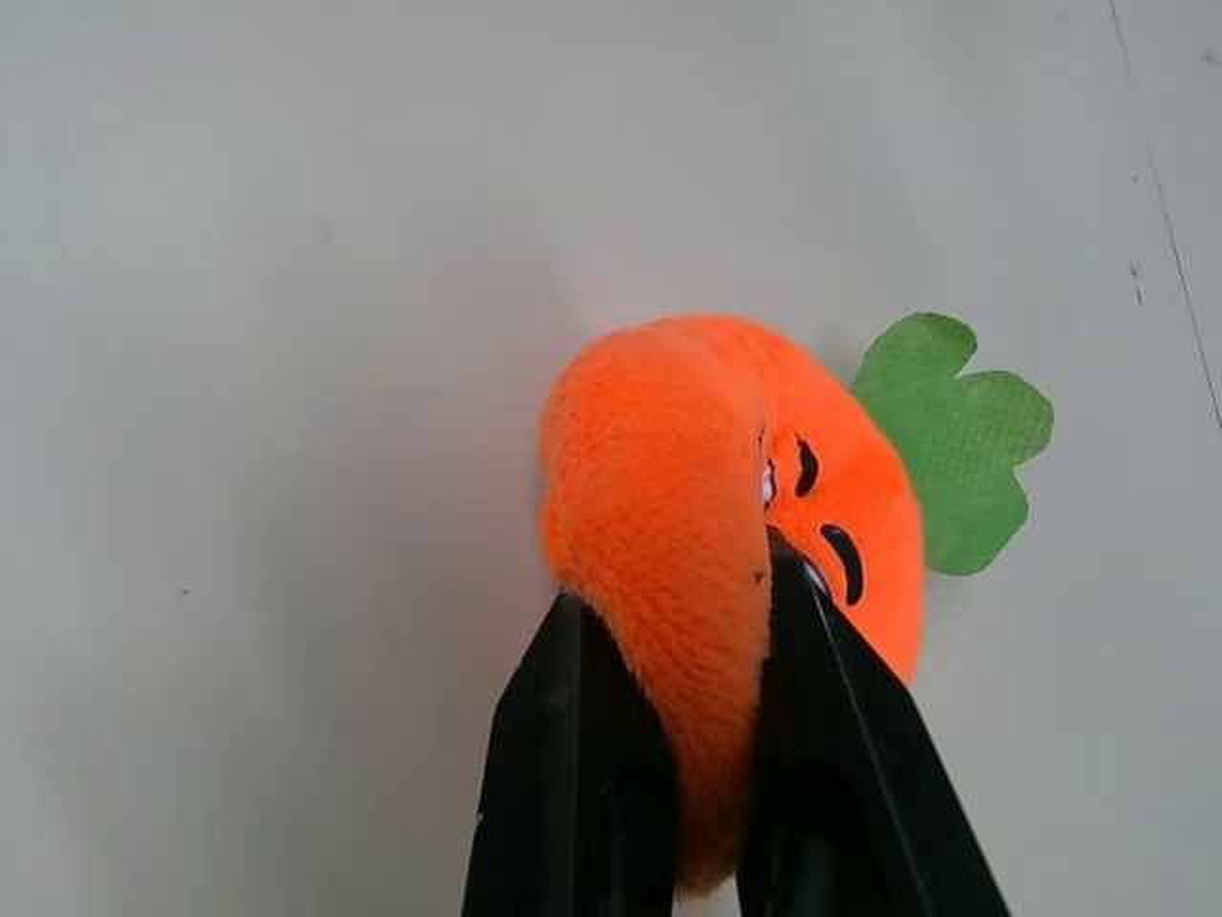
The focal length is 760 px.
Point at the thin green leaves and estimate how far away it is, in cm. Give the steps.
Pixel: (957, 442)
Edge pixels: (915, 314), (1012, 535)
Apparent span = sqrt((1012 - 915)^2 + (535 - 314)^2) = 241 px
Real span ≈ 4.6 cm
Depth = focal length * real span / apparent span = 760 * 4.6 / 241 = 14.5 cm
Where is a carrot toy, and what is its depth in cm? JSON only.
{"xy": [716, 556], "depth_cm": 6.9}
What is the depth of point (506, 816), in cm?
5.7
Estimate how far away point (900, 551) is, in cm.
11.5
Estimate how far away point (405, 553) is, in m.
0.111
